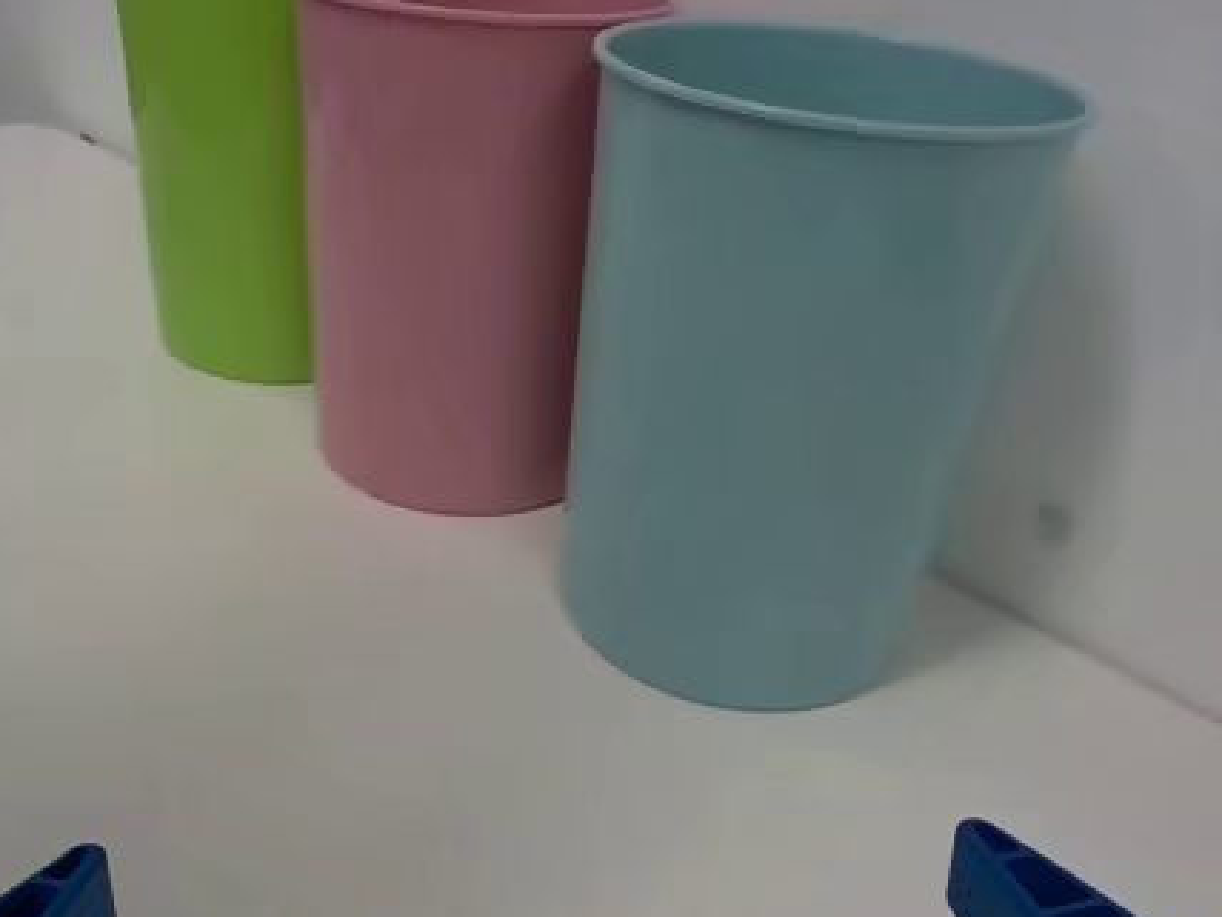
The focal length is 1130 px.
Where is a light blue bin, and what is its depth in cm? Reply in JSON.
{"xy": [795, 301], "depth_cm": 34.2}
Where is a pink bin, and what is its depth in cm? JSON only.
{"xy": [449, 144], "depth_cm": 43.3}
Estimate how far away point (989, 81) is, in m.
0.41
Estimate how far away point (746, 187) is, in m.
0.33
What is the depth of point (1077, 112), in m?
0.35
